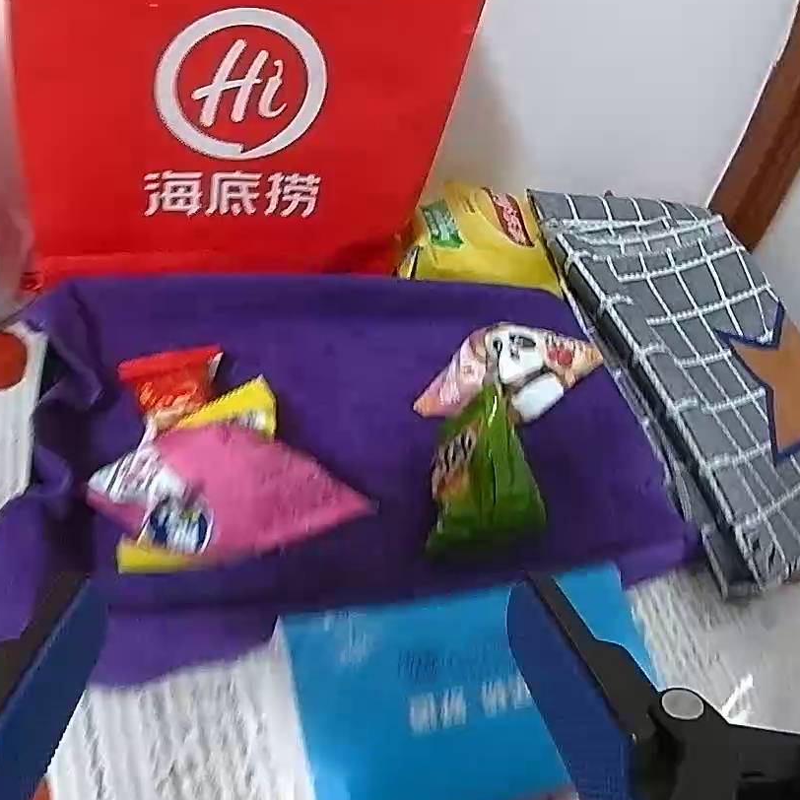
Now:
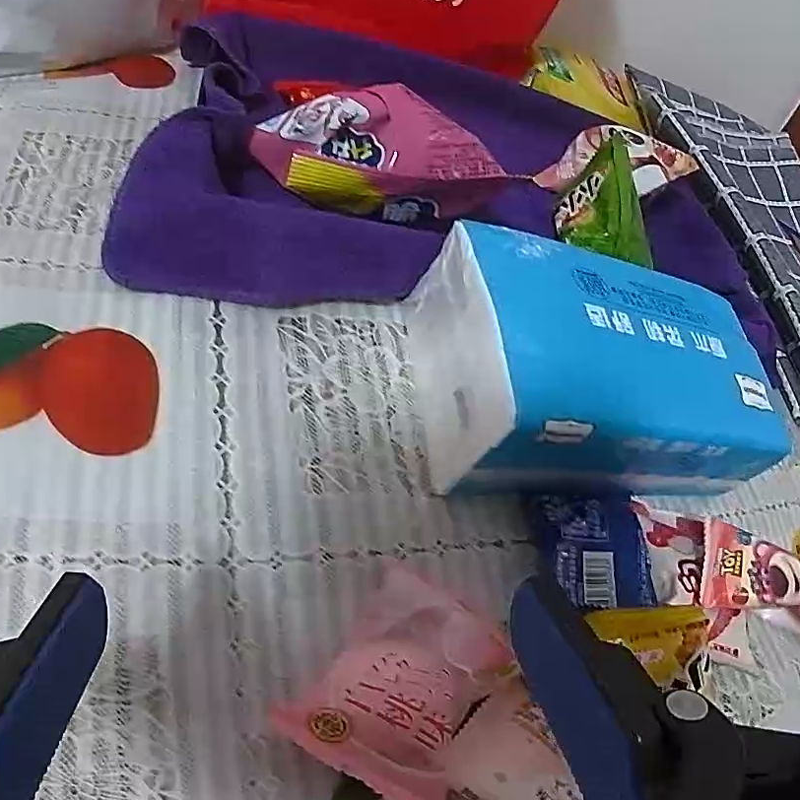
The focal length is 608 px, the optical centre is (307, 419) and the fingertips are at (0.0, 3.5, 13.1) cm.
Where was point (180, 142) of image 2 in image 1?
[14, 538]
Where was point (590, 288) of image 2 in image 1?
[419, 674]
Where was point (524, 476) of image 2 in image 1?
out of view
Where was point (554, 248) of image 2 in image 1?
[380, 635]
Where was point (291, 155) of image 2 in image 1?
[119, 534]
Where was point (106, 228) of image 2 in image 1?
out of view
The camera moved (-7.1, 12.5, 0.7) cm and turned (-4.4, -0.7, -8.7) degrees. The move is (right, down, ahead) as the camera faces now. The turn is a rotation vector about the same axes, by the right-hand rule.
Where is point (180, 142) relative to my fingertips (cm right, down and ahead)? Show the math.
In image 1: (14, 538)
Lens distortion: too large to triangulate
Estimated depth ≈ 21.6 cm
Right of the camera ≈ -4.9 cm
Down from the camera ≈ -10.8 cm
From the fingertips = (right, down, depth) − fingertips = (-4.9, -10.8, 21.6) − (0.0, 3.5, 13.1) = (-4.9, -14.3, 8.5) cm
Would the fingertips close on that exact spot? no
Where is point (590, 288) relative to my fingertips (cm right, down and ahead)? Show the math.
In image 1: (419, 674)
Lens distortion: too large to triangulate
Estimated depth ≈ 19.4 cm
Right of the camera ≈ 10.0 cm
Down from the camera ≈ -4.6 cm
From the fingertips = (right, down, depth) − fingertips = (10.0, -4.6, 19.4) − (0.0, 3.5, 13.1) = (10.0, -8.1, 6.3) cm
Would the fingertips close on that exact spot? no
